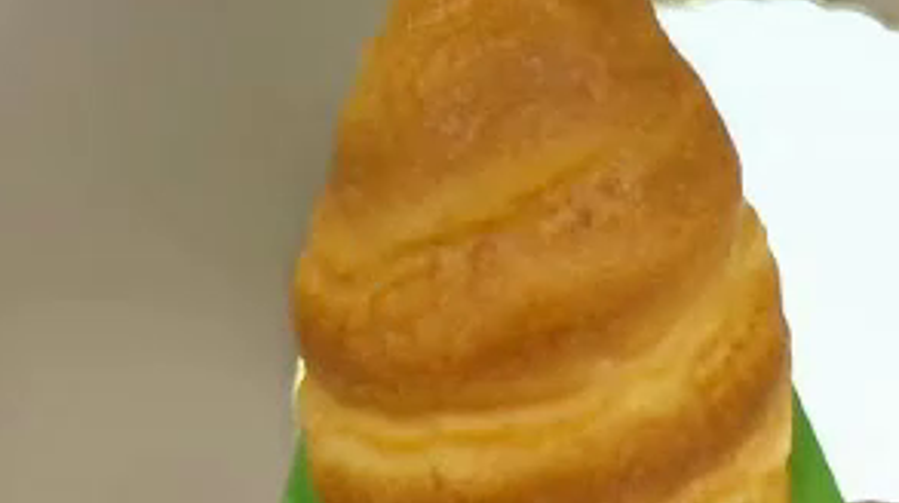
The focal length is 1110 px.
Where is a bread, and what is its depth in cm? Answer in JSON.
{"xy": [544, 403], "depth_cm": 10.1}
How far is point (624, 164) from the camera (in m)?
0.101
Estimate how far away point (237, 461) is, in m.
0.301
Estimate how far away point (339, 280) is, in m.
0.106
